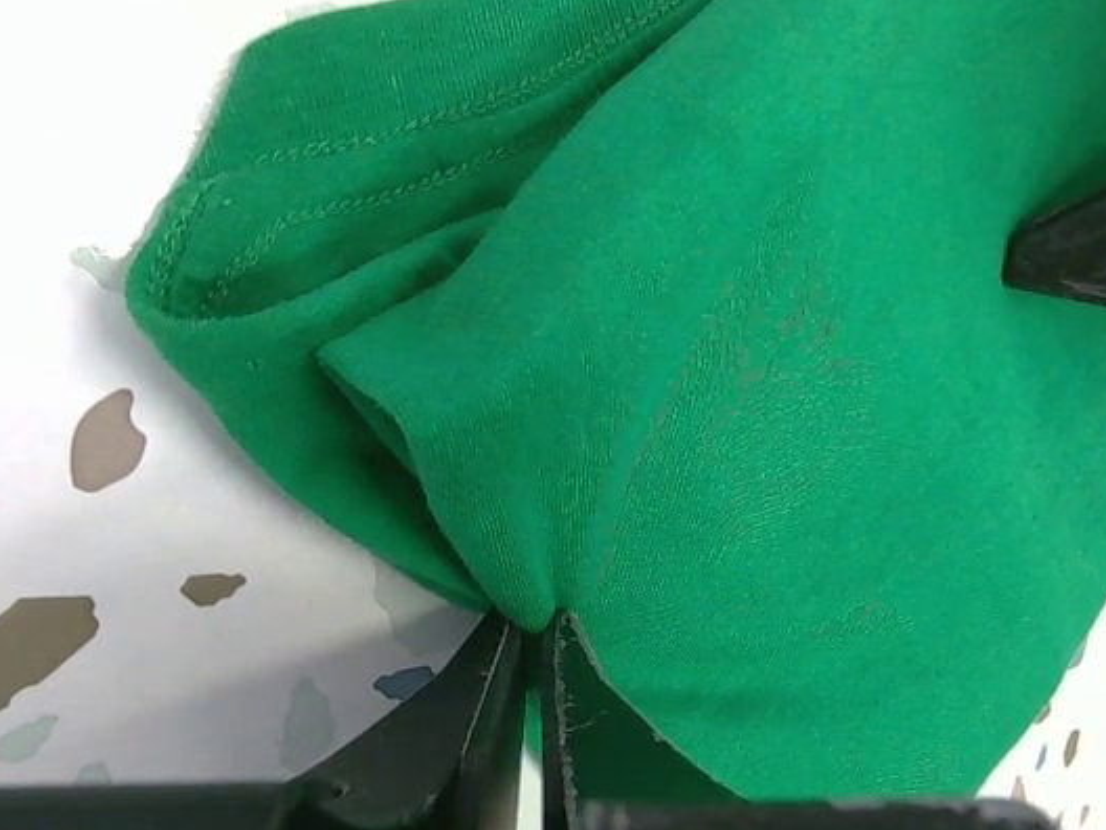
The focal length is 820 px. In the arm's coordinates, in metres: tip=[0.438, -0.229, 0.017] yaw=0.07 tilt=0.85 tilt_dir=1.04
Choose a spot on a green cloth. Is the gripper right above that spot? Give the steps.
Green cloth: pixel (589, 288)
Spot straight below the gripper: (529, 622)
Offset right in the image ≈ 0.003 m
Offset up in the image ≈ 0.058 m
Image right, in the arm's axes = (cos(yaw), sin(yaw)) = (cos(0.07), sin(0.07)) = (0.998, 0.070)
Image up, in the arm's axes = (-sin(yaw), cos(yaw)) = (-0.070, 0.998)
Move = offset right * image right + offset up * image up = 0.003 * (0.998, 0.070) + 0.058 * (-0.070, 0.998) = (-0.001, 0.058) m
Target = tip + move = (0.438, -0.229) + (-0.001, 0.058) = (0.437, -0.171) m
Distance to move = sqrt((-0.001)^2 + 0.058^2) = 0.058 m
Lined up (within 0.02 m)? 0.058 >= 0.02, so no
